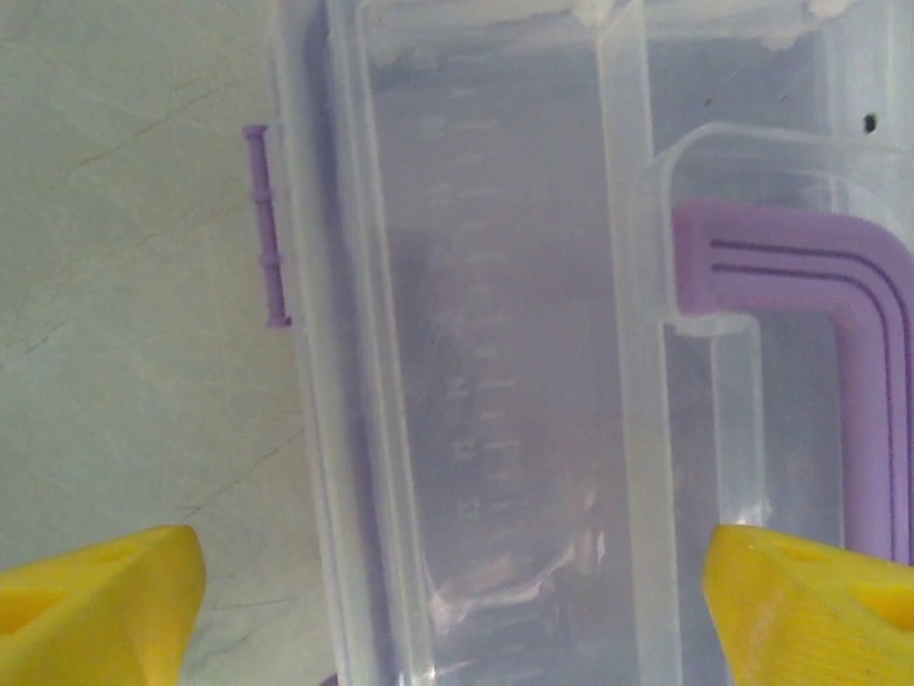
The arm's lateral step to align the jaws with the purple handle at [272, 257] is 0.064 metres to the left.
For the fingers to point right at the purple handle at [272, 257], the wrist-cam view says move up.
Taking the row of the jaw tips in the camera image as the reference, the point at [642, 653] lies below it.
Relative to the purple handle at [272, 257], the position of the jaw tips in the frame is lower.
